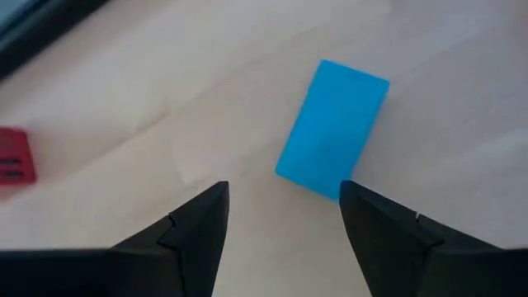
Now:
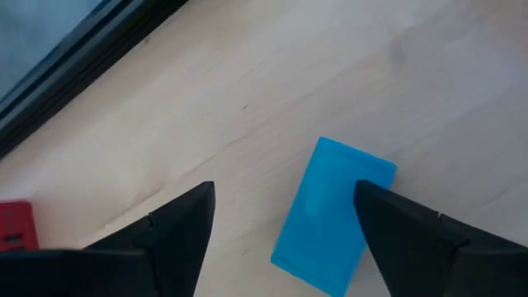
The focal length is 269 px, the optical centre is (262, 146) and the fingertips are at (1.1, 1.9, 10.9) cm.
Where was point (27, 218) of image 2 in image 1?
[23, 146]
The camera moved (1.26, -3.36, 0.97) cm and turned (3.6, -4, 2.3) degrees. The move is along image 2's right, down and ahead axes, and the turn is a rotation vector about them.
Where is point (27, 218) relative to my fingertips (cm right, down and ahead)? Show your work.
Match in image 1: (23, 146)
Lens distortion: small
Corrected for the turn = (23, 146) rotated by (-3.6, 4, -2.3) degrees = (55, 171)
Shift in y = 171 - 218 = -47 px
Pixels from centre = 171 - 146 = 25 px
Depth = (focal length · move down - pixels from centre · move ahead) / shift = (269 · (-3.36) - 25 · 0.97) / (-47) = (-903.84 - 24.25) / (-47) = -928.09 / (-47) = 19.7 cm
Right of the camera ≈ -17.5 cm
Down from the camera ≈ 5.3 cm
Offset = (right, down, depth) - fingertips = (-17.5, 5.3, 19.7) - (1.1, 1.9, 10.9) = (-18.6, 3.4, 8.8) cm
Between the fingers? no
